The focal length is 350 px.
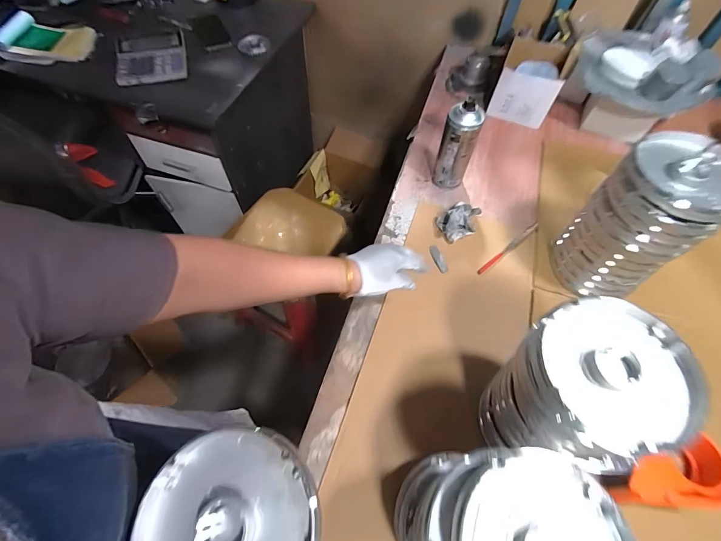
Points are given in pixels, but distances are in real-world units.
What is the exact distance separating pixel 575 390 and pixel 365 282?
0.837 ft

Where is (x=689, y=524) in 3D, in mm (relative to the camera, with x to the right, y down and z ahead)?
(418, 323, 448)

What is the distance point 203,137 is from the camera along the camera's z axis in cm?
87.5

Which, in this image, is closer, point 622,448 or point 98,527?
point 98,527

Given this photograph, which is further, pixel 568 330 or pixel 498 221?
pixel 498 221

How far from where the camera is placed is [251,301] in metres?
0.402

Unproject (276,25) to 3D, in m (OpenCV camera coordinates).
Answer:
(-0.234, -0.682, 0.981)

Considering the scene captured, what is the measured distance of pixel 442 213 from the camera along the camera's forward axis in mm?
675

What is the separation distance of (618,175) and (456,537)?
0.482m

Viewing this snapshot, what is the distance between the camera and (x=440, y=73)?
35.80 inches

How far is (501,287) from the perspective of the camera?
610mm

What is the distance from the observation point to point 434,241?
0.660 m

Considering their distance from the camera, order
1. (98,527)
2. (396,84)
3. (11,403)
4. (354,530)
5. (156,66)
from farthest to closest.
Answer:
(396,84) > (156,66) > (354,530) > (98,527) > (11,403)

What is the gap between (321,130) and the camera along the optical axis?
4.140ft

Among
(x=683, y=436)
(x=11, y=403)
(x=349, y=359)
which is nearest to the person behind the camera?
(x=11, y=403)

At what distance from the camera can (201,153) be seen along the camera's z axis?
2.932 feet

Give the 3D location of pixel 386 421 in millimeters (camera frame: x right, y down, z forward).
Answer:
(37, 218, 510)

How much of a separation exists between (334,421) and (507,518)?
27.0 cm

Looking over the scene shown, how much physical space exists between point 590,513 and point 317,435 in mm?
331

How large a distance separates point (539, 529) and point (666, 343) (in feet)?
0.680

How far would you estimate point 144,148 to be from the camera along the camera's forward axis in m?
0.940

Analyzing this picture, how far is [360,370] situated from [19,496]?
0.405 meters

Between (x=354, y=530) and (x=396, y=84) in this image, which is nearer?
(x=354, y=530)
